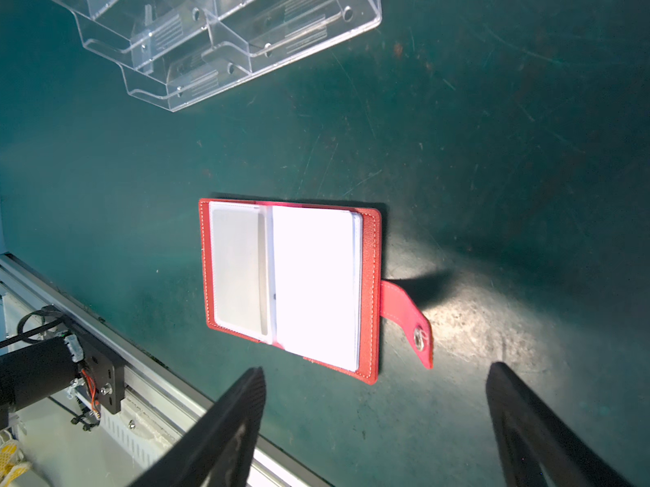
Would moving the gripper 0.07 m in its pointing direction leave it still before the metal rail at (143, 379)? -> yes
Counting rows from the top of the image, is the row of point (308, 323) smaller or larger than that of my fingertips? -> smaller
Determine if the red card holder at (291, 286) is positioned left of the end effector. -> yes
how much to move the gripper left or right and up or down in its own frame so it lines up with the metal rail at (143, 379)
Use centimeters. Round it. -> 26 cm left, then 19 cm down
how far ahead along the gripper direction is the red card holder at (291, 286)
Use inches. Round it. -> 4 in
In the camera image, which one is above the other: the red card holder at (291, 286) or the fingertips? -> the red card holder at (291, 286)
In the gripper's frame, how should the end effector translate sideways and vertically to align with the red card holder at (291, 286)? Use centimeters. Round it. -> 5 cm left, then 3 cm down
